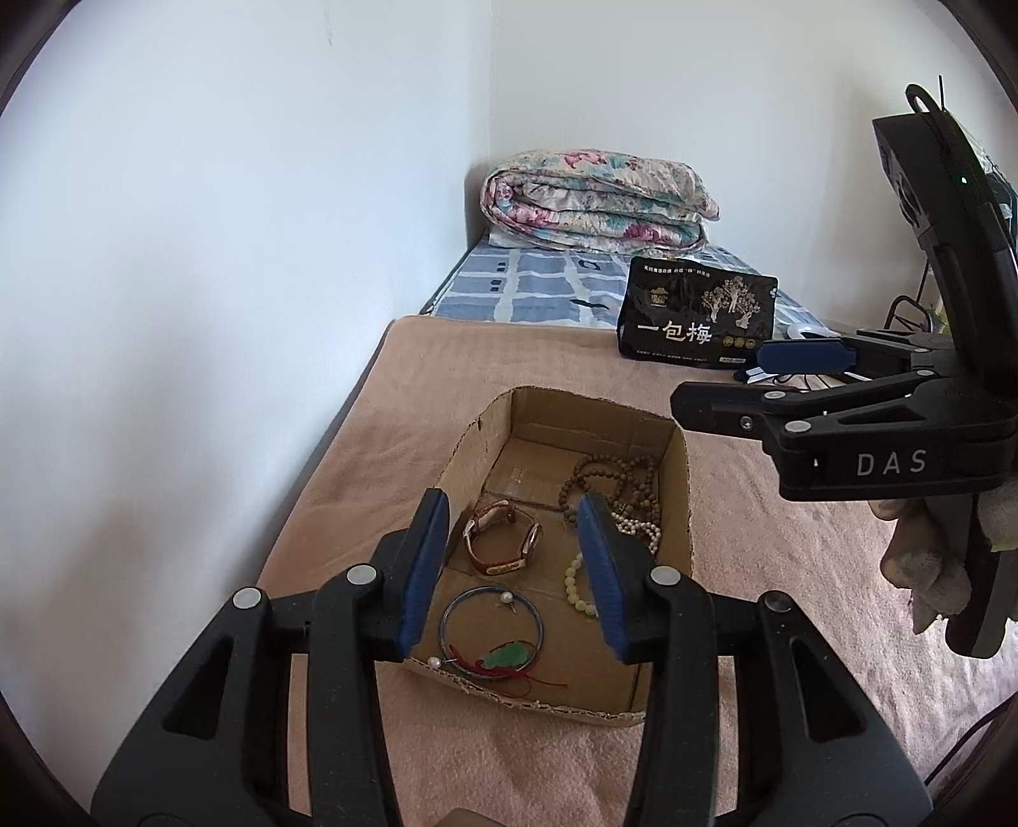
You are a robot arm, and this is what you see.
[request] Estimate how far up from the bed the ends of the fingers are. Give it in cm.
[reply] 16 cm.
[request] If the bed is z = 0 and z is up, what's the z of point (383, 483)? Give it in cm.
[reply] 0 cm.
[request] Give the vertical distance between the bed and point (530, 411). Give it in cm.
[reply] 4 cm.
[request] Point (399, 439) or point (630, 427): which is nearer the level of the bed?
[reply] Point (399, 439).
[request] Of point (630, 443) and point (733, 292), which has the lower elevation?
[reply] Point (630, 443).
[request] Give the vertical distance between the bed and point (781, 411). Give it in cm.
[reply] 20 cm.
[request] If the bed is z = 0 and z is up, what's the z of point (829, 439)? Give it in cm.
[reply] 21 cm.
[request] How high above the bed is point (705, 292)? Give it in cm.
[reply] 12 cm.
